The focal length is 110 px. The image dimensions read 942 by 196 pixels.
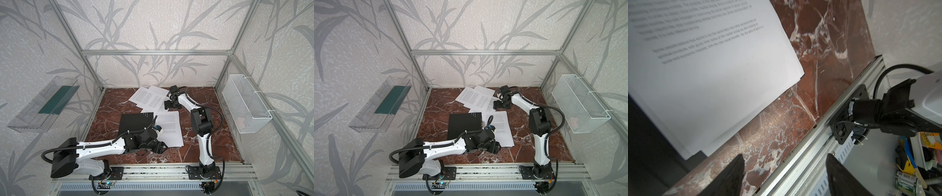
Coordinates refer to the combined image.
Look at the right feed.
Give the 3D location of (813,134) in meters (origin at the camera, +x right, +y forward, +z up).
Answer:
(0.066, 0.247, -0.078)

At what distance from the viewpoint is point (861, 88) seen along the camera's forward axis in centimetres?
34.2

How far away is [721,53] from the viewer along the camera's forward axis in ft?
0.511

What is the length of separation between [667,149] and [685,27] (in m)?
0.137

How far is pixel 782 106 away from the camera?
20.8cm

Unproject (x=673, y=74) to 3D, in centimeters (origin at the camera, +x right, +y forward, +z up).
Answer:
(-13.1, 12.9, 2.5)

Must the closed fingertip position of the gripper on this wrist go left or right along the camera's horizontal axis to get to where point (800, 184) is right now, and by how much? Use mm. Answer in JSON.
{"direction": "right", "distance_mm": 34}

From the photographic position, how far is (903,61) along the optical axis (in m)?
0.420

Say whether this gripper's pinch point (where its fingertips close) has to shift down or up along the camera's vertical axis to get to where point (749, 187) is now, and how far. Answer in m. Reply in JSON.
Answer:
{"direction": "down", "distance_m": 0.082}

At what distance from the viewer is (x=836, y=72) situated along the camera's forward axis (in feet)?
0.983

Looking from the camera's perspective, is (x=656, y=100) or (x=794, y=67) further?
(x=794, y=67)

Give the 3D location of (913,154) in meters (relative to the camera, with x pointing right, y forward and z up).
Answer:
(0.566, 0.484, -0.236)

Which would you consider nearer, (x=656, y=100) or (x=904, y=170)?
(x=656, y=100)

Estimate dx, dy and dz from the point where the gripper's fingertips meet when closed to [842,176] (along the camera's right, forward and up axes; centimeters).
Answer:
(3.6, -2.6, 0.5)

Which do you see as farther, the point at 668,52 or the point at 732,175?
the point at 668,52

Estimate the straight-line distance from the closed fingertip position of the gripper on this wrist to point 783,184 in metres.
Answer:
0.147

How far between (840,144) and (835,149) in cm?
2.4

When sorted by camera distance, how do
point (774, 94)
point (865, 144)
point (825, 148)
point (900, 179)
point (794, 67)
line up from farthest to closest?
point (900, 179)
point (865, 144)
point (825, 148)
point (794, 67)
point (774, 94)

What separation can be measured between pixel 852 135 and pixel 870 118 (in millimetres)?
90

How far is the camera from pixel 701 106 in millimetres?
142

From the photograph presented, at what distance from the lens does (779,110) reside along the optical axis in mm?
204

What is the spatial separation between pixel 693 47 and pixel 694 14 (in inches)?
1.57

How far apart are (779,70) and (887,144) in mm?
547

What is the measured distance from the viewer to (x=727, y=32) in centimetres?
16.0

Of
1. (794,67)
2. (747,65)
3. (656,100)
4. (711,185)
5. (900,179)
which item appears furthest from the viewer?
(900,179)

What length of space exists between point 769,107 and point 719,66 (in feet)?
0.313

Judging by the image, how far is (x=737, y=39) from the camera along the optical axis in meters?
0.168
